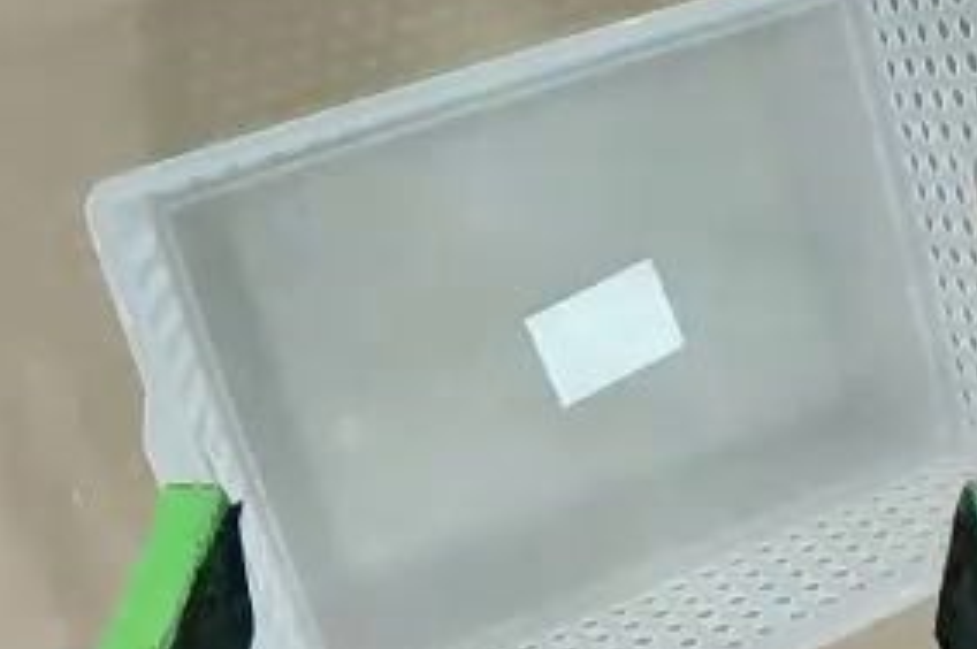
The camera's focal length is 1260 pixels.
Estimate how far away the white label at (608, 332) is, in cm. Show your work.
True span: about 5.0 cm
Endpoints: (542, 365), (669, 302)
Span in pixels = sqrt((669 - 542)^2 + (365 - 302)^2) = 142 px
Distance = focal length * true span / span in pixels = 1260 * 5.0 / 142 = 44.4 cm
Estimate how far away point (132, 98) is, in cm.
39.0
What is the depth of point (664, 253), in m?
0.442
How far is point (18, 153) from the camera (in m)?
0.381
